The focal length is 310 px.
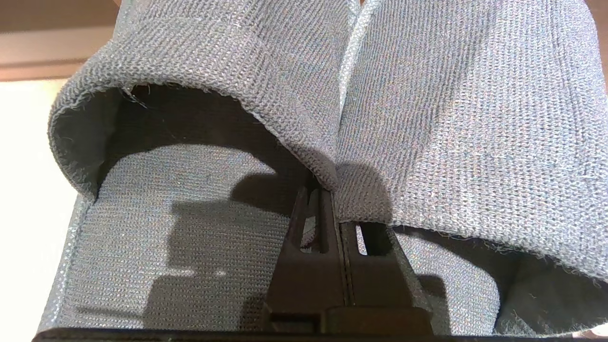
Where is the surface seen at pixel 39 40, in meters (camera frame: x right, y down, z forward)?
(-0.573, -0.285, 0.659)

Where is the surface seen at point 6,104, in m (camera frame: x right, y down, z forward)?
(-0.710, -0.162, 0.729)

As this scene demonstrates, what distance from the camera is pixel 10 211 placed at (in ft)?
2.271

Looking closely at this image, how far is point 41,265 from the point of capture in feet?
2.186

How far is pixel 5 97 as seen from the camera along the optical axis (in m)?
0.731

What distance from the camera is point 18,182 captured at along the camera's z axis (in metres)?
0.702

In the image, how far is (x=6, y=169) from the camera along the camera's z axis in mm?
708

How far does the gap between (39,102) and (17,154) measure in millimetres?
131

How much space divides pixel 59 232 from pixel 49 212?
54mm

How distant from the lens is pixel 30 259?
0.670 m

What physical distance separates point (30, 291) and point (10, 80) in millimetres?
489

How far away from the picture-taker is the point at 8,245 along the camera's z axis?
680 millimetres

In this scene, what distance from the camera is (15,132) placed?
717mm

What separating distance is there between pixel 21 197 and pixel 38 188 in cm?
4.3
